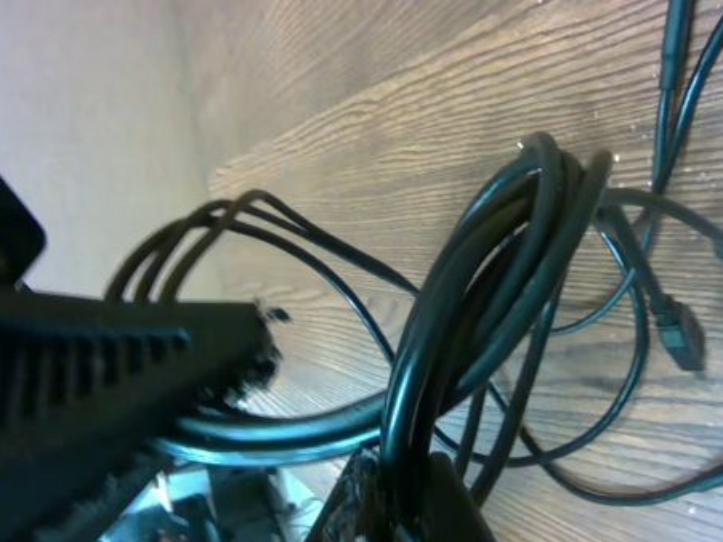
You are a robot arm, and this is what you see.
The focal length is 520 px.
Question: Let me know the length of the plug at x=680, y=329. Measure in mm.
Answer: Around 31 mm

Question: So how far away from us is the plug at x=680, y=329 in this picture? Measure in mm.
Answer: Around 217 mm

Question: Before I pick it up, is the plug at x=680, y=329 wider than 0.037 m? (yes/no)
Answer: No

